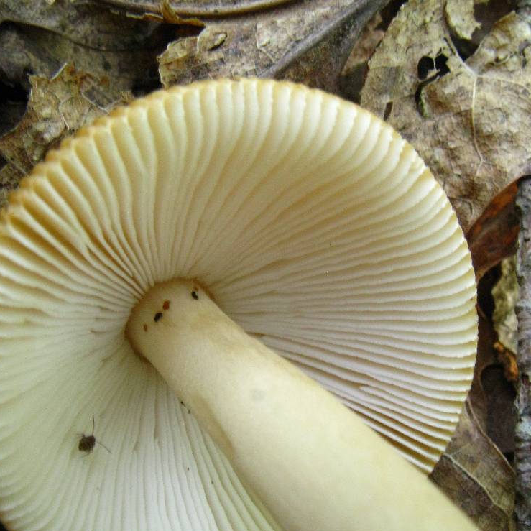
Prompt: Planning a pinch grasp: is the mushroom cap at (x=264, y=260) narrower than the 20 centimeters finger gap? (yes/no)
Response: Yes

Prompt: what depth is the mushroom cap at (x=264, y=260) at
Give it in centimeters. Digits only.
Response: 12.3

